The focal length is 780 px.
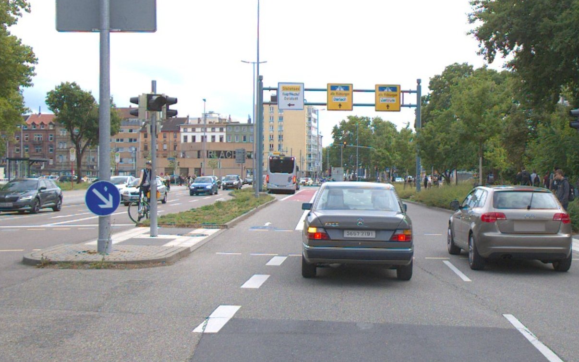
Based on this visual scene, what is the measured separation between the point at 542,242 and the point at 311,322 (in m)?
5.66

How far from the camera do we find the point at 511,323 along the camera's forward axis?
26.6ft

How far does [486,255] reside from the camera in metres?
12.8

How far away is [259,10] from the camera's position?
46.7m

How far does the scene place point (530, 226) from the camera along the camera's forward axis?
479 inches

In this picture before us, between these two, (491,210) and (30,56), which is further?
(30,56)

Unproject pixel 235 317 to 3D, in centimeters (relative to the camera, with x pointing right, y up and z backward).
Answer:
(-57, -139, -844)

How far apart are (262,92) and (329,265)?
1641 inches

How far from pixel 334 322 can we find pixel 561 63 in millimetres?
31591

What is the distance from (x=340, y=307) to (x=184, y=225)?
12637 millimetres

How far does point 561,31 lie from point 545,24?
2.86 feet

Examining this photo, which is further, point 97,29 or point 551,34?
point 551,34

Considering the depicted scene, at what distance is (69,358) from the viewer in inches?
253

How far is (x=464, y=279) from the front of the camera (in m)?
11.8

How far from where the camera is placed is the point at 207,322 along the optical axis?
8055mm

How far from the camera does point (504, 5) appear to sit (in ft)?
131

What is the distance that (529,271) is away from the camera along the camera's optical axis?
42.7 ft

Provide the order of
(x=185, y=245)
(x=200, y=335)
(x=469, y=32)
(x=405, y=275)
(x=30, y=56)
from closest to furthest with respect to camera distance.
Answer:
(x=200, y=335)
(x=405, y=275)
(x=185, y=245)
(x=469, y=32)
(x=30, y=56)

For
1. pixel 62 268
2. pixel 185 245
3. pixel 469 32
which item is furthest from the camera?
pixel 469 32

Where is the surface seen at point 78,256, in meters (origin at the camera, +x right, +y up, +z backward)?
(-3.48, -1.19, -13.27)

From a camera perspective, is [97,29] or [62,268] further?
[97,29]

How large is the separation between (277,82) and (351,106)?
5171 millimetres

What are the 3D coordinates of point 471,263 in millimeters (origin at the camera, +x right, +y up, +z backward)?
(3331, -1449, -14003)
